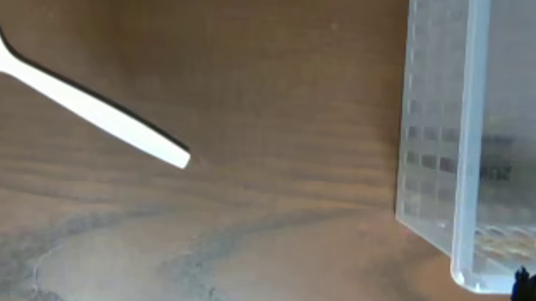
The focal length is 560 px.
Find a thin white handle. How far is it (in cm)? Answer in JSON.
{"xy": [77, 100], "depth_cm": 27.8}
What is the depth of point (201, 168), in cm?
28.8
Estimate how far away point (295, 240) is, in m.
0.296
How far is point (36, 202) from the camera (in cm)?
27.5
